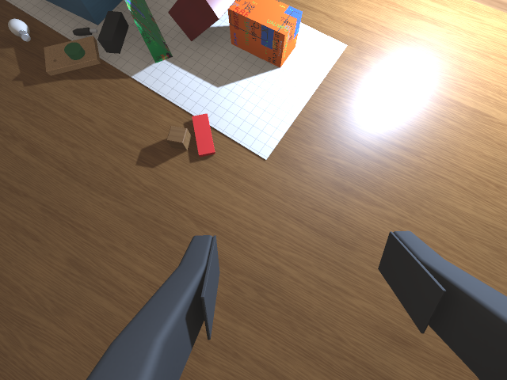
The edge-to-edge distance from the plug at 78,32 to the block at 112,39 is 0.024m.
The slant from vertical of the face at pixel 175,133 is 90°.
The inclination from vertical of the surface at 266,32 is 1°.
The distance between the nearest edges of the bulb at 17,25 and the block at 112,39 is 0.124m.
